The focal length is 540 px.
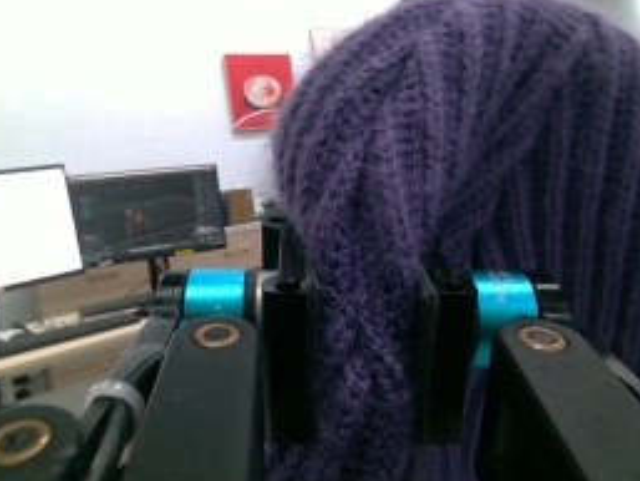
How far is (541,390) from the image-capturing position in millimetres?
66

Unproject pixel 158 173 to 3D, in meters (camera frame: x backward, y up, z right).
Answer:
(-1.954, 0.247, -0.595)

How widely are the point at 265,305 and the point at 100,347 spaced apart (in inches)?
59.10

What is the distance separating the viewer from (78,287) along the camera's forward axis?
2467 mm

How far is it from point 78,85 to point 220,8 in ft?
3.44

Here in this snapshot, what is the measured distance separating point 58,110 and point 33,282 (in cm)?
163.9

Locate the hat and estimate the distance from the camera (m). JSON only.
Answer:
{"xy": [541, 180], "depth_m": 0.105}

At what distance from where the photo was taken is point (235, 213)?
286.7 centimetres

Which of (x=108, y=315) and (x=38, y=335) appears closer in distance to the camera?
(x=38, y=335)

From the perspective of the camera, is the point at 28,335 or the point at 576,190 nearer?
the point at 576,190

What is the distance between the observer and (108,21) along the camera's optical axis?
3.08 meters

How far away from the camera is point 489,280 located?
0.09 m

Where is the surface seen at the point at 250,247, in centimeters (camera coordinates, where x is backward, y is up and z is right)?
(-283.8, -3.9, -37.0)

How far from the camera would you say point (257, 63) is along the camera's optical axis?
3.55 meters

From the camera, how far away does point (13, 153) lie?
281.8cm

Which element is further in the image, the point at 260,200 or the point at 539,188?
the point at 260,200

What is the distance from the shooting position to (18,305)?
2.44m

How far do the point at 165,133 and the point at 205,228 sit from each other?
1425mm
